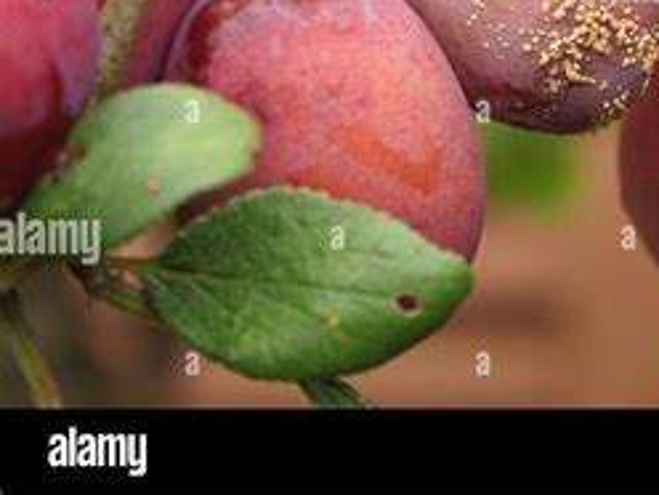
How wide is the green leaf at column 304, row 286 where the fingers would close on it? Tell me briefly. Maybe 2.3cm.
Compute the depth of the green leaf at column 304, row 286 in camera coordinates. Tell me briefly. Looks like 37.4cm.
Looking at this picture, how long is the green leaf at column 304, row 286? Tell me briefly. I make the green leaf at column 304, row 286 about 3.8cm.
